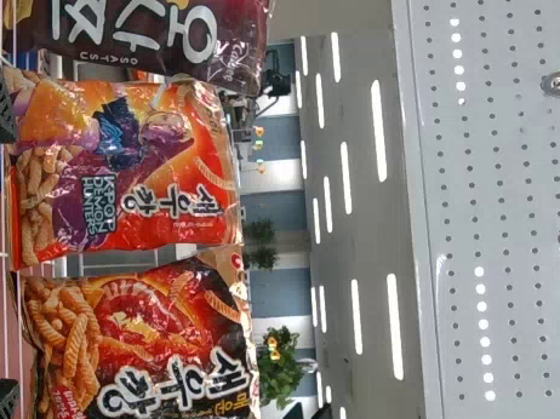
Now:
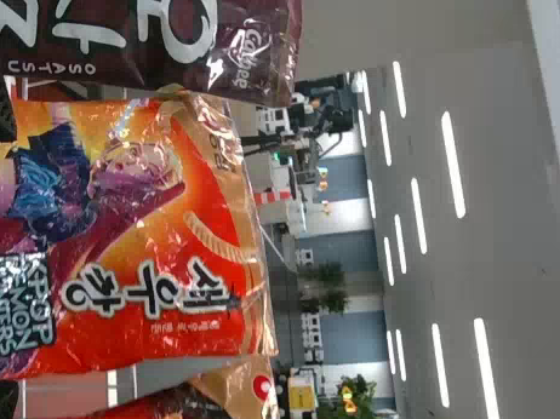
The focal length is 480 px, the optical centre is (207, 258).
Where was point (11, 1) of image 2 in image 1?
[87, 14]
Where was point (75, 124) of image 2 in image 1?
[128, 97]
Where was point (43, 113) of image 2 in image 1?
[108, 89]
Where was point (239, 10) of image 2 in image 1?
[229, 31]
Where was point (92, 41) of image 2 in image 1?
[138, 45]
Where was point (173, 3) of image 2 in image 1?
[191, 25]
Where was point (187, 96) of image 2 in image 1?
[191, 81]
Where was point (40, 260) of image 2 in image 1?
[111, 181]
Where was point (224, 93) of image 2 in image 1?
[218, 84]
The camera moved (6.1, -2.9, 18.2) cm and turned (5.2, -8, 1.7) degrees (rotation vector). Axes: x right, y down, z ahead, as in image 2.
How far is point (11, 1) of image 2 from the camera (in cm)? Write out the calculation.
In image 1: (87, 14)
Lens distortion: small
Corrected for the turn = (87, 14) rotated by (-5.2, 8, -1.7) degrees = (154, 74)
Shift in x = 154 - 11 = 143 px
Pixels from centre = 154 - 207 = -53 px
Depth = (focal length * move right - pixels from centre * move ahead) / shift = (480 * 6.1 - (-53) * 18.2) / 143 = (2928 - (-964.6)) / 143 = 3892.6 / 143 = 27.2 cm
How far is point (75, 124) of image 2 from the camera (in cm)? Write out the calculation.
In image 1: (128, 97)
Lens distortion: small
Corrected for the turn = (128, 97) rotated by (-5.2, 8, -1.7) degrees = (193, 147)
Shift in x = 193 - 75 = 118 px
Pixels from centre = 193 - 207 = -14 px
Depth = (focal length * move right - pixels from centre * move ahead) / shift = (480 * 6.1 - (-14) * 18.2) / 118 = (2928 - (-254.8)) / 118 = 3182.8 / 118 = 27.0 cm
